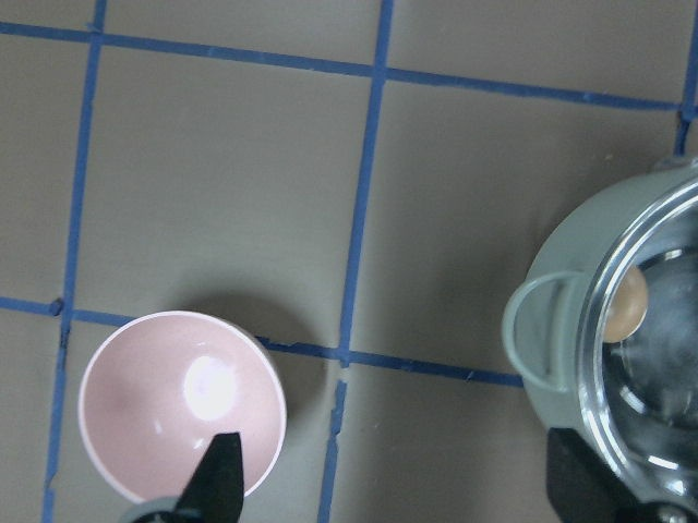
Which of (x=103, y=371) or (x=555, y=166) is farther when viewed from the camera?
(x=555, y=166)

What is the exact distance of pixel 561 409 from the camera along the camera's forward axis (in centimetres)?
32.8

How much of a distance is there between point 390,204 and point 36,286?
325 mm

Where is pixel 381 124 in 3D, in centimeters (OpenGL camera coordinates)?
(2.3, 11.4, -42.4)

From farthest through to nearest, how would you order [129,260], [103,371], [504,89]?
[129,260] > [504,89] > [103,371]

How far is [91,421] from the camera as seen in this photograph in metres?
0.385

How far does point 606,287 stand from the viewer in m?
0.298

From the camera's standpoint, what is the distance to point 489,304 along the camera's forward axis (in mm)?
428

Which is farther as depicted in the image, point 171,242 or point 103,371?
point 171,242

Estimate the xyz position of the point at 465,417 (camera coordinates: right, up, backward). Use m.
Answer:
(0.096, -0.136, -0.435)

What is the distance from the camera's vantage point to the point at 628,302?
1.142 ft

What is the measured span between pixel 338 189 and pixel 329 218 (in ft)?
0.086

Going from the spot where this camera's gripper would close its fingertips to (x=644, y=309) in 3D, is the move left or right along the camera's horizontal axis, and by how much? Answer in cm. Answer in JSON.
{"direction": "right", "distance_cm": 19.2}

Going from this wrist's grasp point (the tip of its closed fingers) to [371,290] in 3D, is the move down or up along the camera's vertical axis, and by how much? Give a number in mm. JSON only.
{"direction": "up", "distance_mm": 33}

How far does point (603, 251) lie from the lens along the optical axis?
0.995ft

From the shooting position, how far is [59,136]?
1.450 ft

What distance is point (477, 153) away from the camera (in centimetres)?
42.1

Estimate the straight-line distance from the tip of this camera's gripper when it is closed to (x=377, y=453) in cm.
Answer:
30.2

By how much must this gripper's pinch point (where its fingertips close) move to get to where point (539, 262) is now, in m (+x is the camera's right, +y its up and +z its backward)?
(0.129, 0.057, -0.222)

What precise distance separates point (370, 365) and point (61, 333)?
27.7 cm

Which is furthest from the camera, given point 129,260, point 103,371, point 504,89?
point 129,260

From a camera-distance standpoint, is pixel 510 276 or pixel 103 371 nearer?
pixel 103 371

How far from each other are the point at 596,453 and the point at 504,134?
335mm

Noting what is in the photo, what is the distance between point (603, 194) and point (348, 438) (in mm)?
284

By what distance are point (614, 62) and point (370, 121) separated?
8.04 inches

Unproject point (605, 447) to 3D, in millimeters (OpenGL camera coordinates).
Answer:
(149, -111, -298)

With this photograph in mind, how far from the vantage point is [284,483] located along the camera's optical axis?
44.7cm
